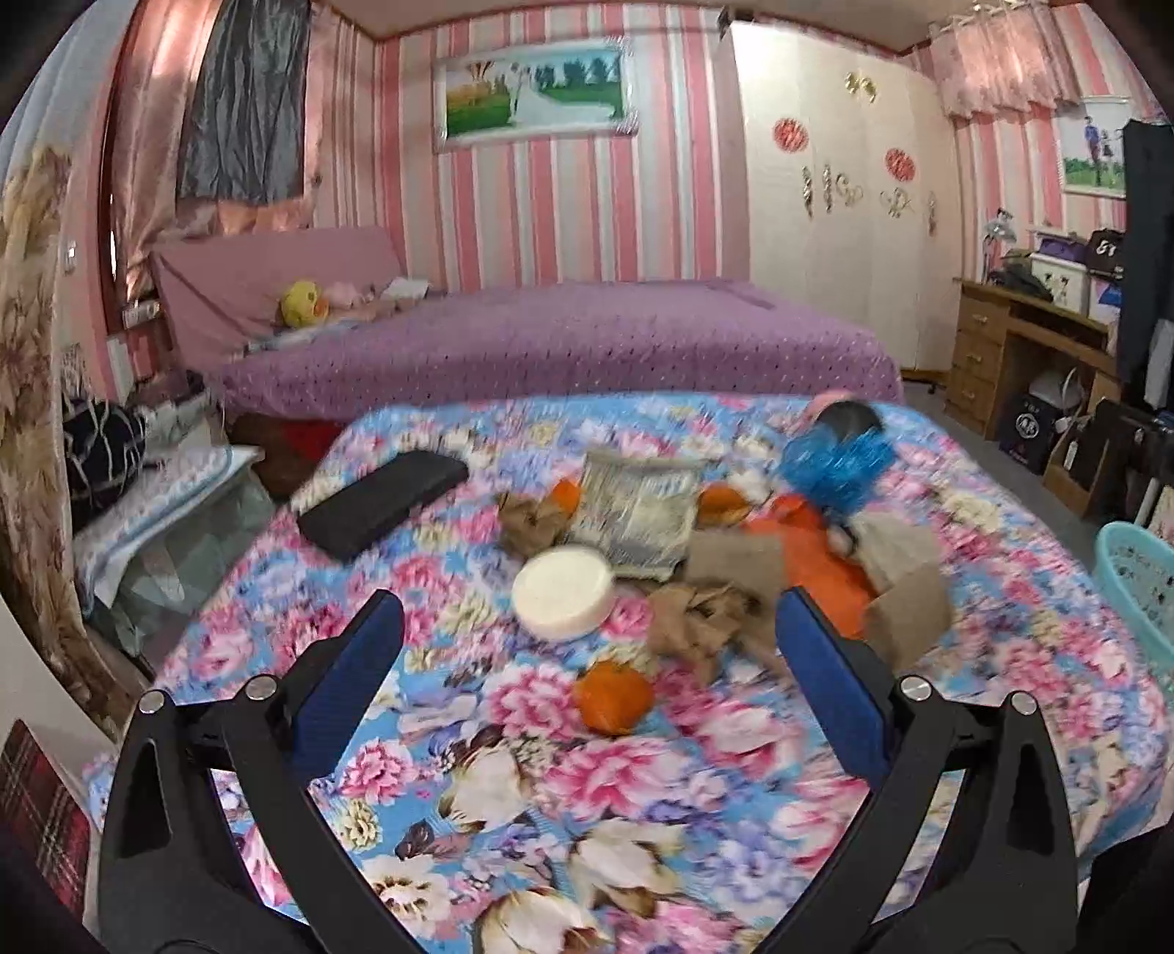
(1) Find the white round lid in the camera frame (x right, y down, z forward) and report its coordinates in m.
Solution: -0.012, 0.069, 0.247
